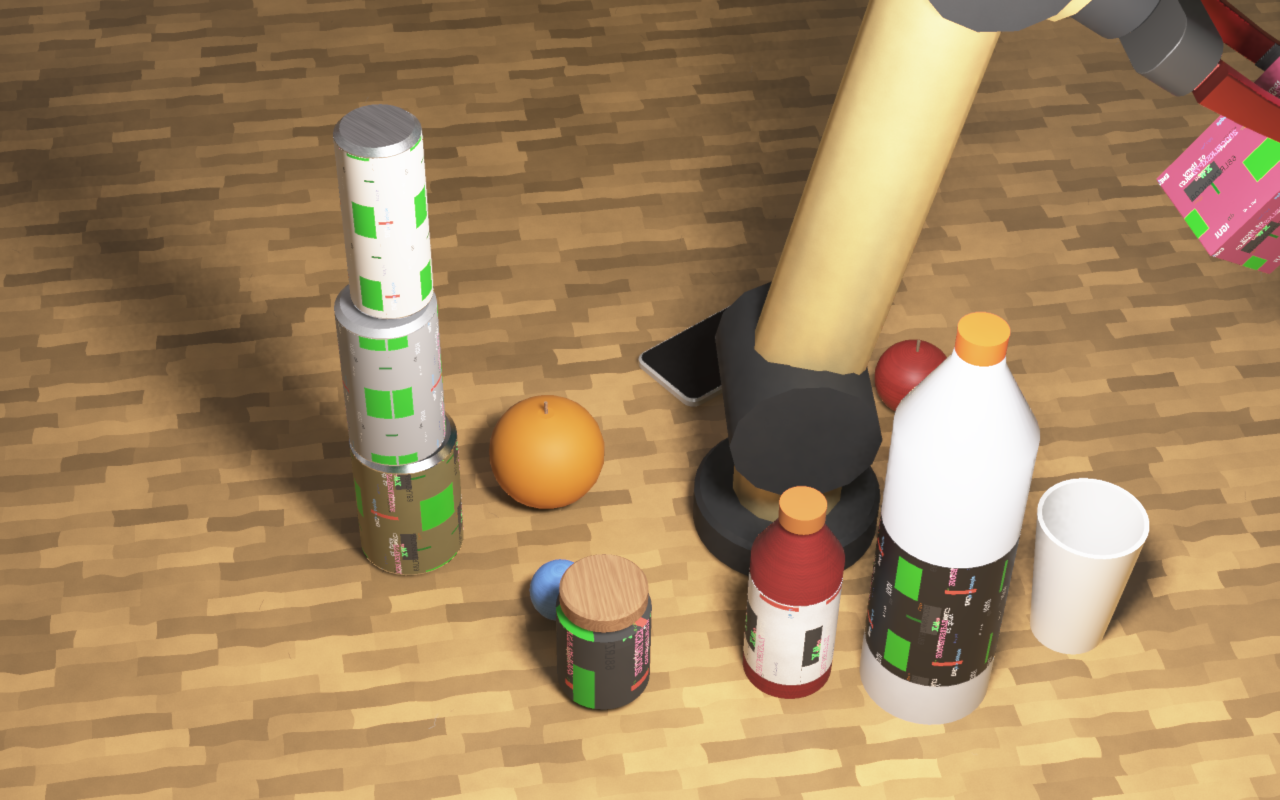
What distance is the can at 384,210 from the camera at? Approx. 1.21 m
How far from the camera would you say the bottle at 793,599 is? Approx. 1.28 m
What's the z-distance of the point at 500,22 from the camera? Approx. 1.96 m
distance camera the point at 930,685 Approx. 1.31 m
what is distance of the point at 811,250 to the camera Approx. 1.27 m
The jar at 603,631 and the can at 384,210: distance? Approx. 0.30 m
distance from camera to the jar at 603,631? Approx. 1.29 m
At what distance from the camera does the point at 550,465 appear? Approx. 1.43 m
